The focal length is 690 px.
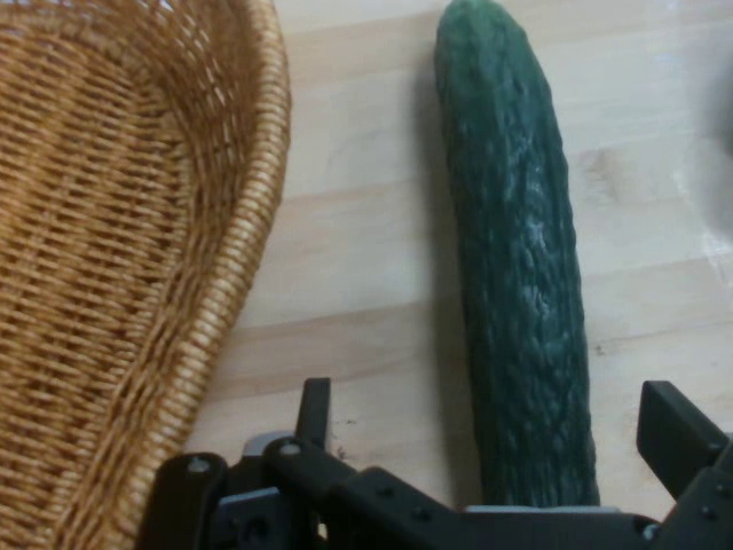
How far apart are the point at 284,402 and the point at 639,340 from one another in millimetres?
124

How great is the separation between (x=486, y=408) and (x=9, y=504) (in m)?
0.155

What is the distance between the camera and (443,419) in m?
0.234

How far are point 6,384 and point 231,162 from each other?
10.9 cm

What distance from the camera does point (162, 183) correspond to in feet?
0.850

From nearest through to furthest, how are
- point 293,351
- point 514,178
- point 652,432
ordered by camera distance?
1. point 652,432
2. point 514,178
3. point 293,351

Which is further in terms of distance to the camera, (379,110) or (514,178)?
(379,110)

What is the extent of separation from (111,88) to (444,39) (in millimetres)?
130

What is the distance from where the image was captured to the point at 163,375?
23.1 centimetres

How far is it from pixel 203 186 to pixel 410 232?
3.10 inches

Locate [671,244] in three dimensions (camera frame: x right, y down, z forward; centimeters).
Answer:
(10.9, -1.1, 25.1)

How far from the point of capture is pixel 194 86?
0.868 feet

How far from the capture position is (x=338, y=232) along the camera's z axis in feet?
0.841

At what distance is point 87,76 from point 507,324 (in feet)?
0.619

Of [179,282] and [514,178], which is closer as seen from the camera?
[514,178]

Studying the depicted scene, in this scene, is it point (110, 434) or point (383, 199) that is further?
point (383, 199)

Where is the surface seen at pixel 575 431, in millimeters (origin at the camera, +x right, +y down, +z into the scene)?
(59, 45, 197)

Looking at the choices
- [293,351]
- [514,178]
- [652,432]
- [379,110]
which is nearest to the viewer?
[652,432]

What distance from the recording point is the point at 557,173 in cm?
21.8

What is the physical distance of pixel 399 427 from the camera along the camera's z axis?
234 millimetres

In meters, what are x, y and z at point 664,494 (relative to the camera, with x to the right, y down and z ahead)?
(0.096, 0.071, 0.225)

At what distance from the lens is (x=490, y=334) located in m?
0.208

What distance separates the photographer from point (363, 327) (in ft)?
0.804
